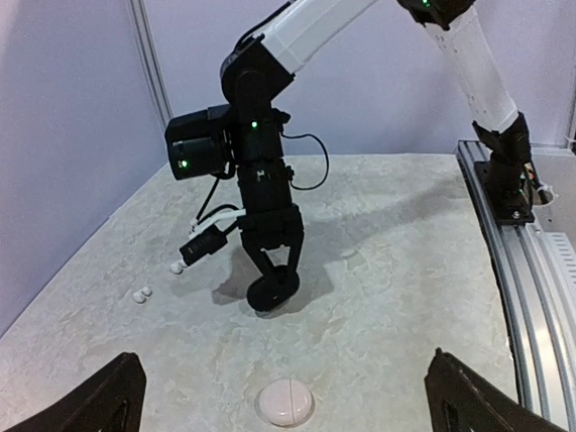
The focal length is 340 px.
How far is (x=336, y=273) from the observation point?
0.45 meters

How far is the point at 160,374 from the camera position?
34.7 cm

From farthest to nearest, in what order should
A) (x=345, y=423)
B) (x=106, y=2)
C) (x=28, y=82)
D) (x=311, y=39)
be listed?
(x=106, y=2) → (x=28, y=82) → (x=311, y=39) → (x=345, y=423)

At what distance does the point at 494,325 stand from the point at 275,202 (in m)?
0.29

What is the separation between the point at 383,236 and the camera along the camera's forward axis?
0.49 meters

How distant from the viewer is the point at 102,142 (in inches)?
25.98

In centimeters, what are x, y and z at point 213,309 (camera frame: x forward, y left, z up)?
(42.5, 9.6, -12.1)

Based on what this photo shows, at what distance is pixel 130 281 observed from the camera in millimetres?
490

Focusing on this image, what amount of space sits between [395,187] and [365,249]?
0.18 metres

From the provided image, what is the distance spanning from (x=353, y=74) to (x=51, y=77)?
24.34 inches

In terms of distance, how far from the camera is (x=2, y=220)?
0.44 meters

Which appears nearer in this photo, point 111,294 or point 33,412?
point 33,412

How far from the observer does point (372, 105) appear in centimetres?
71.5

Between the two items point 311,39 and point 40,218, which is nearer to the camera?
point 311,39

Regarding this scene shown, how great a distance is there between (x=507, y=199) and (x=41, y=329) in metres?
0.77

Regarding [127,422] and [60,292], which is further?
[60,292]

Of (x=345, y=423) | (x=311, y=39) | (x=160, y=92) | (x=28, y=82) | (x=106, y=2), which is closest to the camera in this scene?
(x=345, y=423)

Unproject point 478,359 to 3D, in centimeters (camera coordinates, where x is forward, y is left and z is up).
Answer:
(30.1, -19.9, -15.2)

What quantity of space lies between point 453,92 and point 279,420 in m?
0.68

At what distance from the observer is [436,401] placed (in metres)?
0.09

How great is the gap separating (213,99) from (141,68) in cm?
20.8

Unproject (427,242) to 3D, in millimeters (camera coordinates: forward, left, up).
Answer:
(464, -199, -39)

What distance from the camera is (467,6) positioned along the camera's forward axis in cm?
30.3
